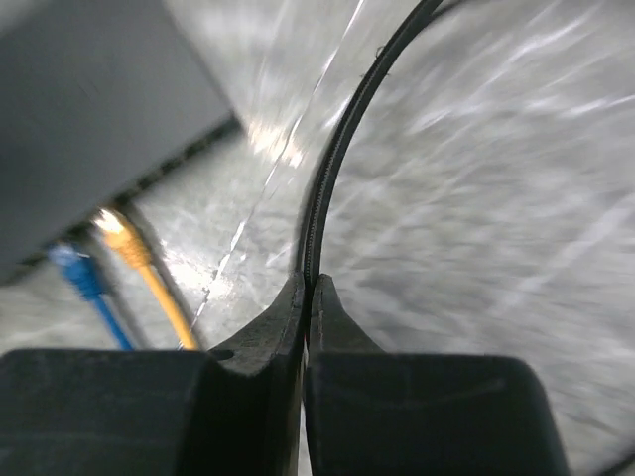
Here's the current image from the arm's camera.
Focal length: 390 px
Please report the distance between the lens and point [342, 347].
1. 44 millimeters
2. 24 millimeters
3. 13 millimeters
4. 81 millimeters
4
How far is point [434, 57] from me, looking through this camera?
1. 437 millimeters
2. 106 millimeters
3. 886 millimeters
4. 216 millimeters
4
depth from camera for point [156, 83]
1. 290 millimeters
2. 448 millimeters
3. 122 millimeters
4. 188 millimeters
4
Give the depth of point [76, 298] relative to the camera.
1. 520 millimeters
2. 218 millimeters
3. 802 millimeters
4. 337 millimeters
2
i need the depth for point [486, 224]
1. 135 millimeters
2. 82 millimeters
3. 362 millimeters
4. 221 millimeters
4
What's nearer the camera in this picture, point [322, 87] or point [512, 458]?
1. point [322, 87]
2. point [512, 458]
2
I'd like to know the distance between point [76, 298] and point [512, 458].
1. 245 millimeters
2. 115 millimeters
1
